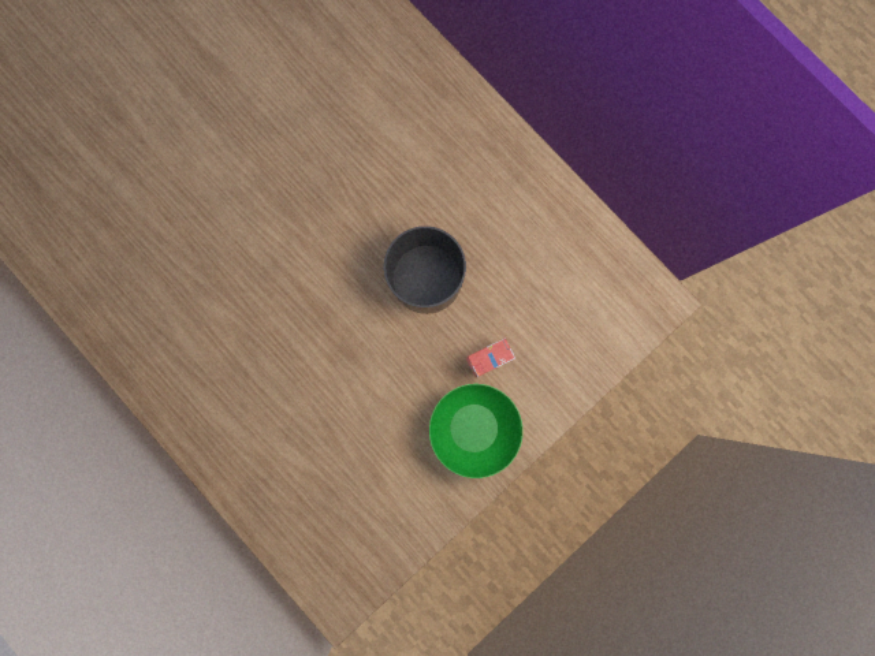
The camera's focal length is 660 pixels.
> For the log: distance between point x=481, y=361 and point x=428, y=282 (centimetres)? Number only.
17.0
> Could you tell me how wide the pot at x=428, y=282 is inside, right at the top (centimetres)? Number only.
11.3
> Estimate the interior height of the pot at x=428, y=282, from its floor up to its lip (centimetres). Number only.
10.3
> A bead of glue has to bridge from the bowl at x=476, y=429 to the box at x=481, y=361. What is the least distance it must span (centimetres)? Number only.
1.0
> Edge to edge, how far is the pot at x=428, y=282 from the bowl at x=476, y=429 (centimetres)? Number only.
12.0
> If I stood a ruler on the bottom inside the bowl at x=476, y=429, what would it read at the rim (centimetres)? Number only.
6.6
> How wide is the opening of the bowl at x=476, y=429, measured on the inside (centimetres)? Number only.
13.5
